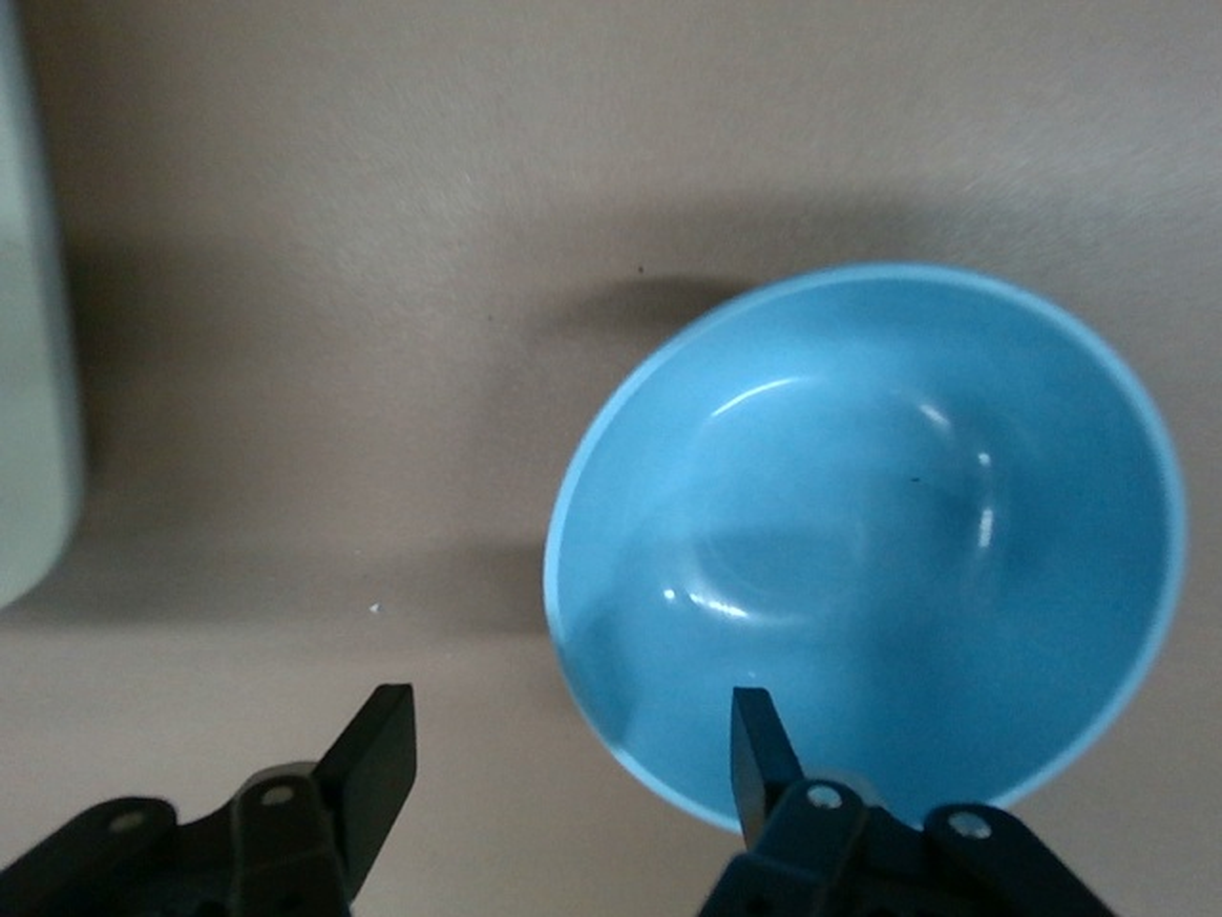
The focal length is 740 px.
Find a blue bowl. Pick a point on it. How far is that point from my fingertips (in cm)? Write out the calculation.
Where the fingertips would meet: pixel (570, 746), depth: about 16.4 cm
Blue bowl: pixel (860, 553), depth: about 20.1 cm
Forward = object depth - fingertip depth = 20.1 - 16.4 = 3.7 cm
Right of the fingertips: about 7.7 cm
Down from the fingertips: about -3.9 cm
Distance = sqrt(forward^2 + right^2 + down^2) = sqrt(3.7^2 + 7.7^2 + (-3.9)^2) = 9.4 cm
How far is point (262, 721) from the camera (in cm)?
22.3
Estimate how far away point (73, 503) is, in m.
0.18
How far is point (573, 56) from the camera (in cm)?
17.3
